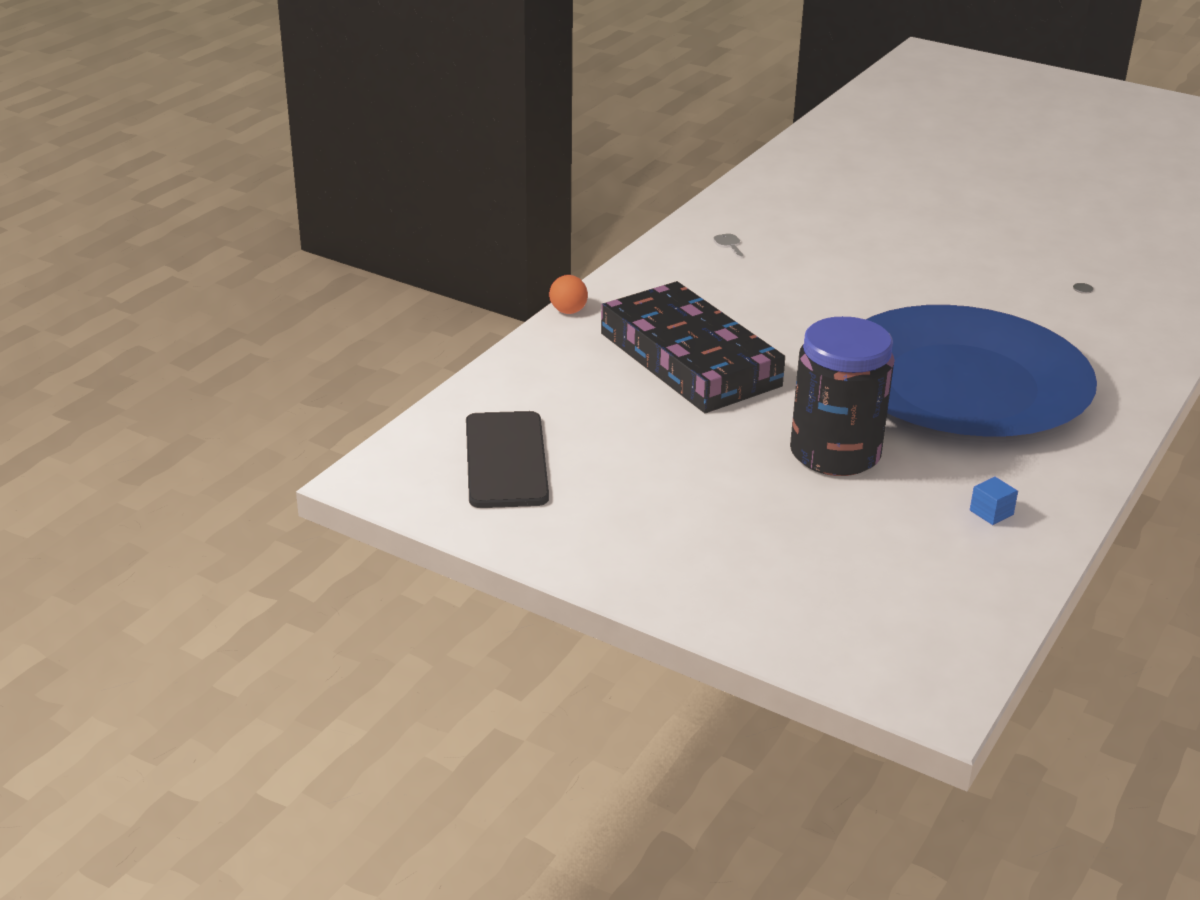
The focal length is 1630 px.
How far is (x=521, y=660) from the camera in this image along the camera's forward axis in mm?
2157

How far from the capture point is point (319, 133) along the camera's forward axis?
2.958m

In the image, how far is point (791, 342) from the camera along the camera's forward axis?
1.646 metres

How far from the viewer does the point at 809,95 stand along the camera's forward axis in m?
3.395

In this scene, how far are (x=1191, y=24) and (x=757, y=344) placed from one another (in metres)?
3.254

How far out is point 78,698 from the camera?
2.082 m

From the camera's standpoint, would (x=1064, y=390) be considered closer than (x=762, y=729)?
Yes

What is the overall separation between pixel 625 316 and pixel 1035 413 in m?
0.405

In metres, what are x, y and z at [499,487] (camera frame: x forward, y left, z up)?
(1.411, 0.087, -0.033)

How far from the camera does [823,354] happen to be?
138.7 cm

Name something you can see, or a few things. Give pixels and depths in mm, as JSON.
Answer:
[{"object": "cube", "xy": [993, 500], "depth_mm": 1379}, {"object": "key", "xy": [728, 243], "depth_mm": 1822}]

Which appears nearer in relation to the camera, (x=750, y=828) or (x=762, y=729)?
(x=750, y=828)

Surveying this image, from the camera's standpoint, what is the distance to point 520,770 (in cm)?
198.8

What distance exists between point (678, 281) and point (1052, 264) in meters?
0.420

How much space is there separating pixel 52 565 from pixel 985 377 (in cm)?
138.1

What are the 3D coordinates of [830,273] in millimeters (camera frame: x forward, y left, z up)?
(1773, -251, 193)

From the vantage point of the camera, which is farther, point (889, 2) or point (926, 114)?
point (889, 2)

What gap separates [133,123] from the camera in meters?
3.640
